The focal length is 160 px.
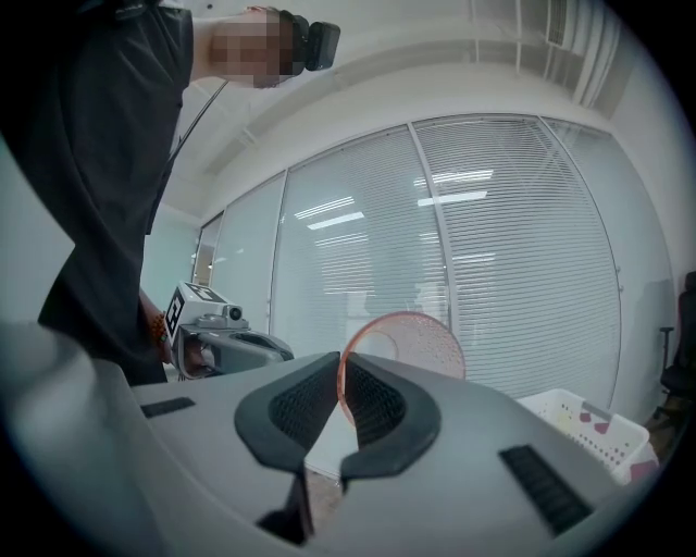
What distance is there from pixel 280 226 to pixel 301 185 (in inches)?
15.25

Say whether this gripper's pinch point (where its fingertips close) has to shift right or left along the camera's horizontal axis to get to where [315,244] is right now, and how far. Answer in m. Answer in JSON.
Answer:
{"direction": "left", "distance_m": 0.192}

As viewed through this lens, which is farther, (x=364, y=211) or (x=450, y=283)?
(x=364, y=211)

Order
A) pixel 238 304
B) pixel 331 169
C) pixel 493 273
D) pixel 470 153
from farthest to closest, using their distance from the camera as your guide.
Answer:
1. pixel 238 304
2. pixel 331 169
3. pixel 470 153
4. pixel 493 273

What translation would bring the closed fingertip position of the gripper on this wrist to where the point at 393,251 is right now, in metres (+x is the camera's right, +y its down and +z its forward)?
(0.251, -0.176, 0.722)

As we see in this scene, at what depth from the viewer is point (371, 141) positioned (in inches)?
39.75

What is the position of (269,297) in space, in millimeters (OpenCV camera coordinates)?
(-581, 167, 1167)

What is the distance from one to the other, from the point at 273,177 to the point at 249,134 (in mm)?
1089

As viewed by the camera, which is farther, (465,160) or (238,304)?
(238,304)

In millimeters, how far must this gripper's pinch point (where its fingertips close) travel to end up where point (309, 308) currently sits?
939

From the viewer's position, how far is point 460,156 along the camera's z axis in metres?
0.723

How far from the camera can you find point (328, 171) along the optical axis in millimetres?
1130

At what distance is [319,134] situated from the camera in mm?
1262

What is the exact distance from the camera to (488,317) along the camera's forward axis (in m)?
0.572

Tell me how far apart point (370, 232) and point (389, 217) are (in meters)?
0.139

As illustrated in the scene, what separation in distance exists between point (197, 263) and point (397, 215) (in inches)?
119.23

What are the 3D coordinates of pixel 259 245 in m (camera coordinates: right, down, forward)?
(-0.759, -0.264, 1.328)

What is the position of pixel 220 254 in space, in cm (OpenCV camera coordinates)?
(-151.2, -25.7, 168.2)

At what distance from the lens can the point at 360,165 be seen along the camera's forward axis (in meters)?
1.012

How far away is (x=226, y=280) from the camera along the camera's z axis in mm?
1511

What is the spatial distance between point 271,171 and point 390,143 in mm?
1213

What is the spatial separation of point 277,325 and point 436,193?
1.309 meters

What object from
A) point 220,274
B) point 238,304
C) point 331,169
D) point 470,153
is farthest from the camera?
point 220,274

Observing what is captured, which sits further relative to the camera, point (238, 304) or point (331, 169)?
point (238, 304)

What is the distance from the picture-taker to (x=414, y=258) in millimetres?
774

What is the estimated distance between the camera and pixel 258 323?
3.923ft

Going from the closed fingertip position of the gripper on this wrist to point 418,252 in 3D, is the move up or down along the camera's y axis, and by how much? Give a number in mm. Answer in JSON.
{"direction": "up", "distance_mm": 165}
